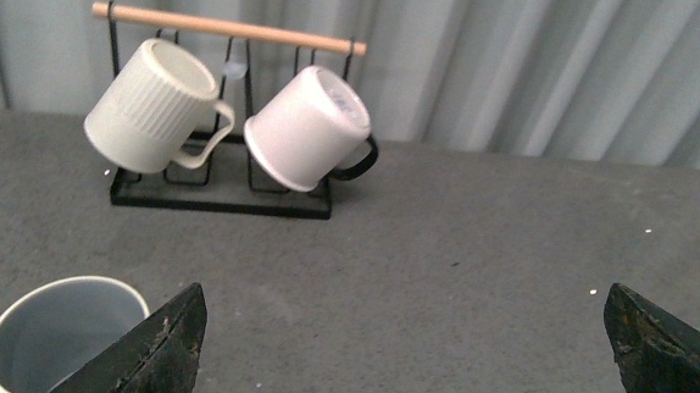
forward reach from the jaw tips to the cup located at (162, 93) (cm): 30.9
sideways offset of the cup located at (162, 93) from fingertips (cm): 16.9 to the left
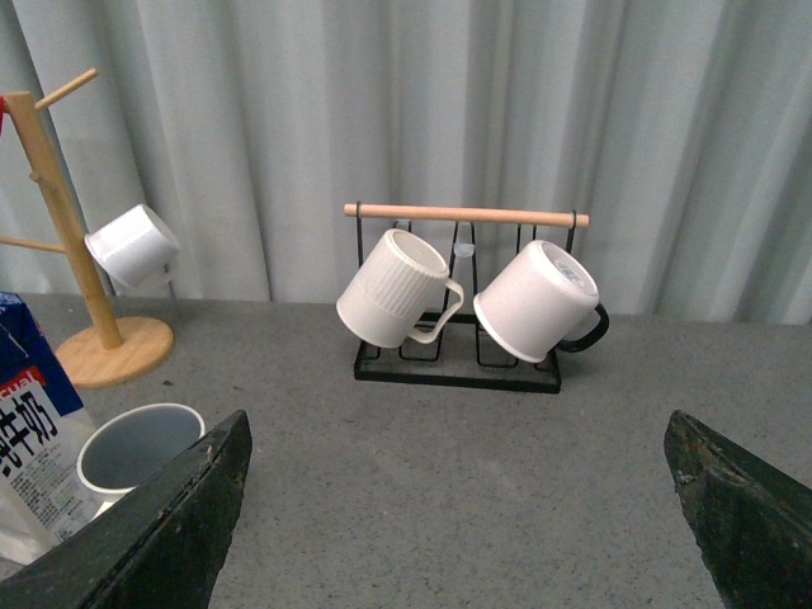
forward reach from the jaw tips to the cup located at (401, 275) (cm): 35.1
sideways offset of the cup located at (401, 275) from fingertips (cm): 1.4 to the left
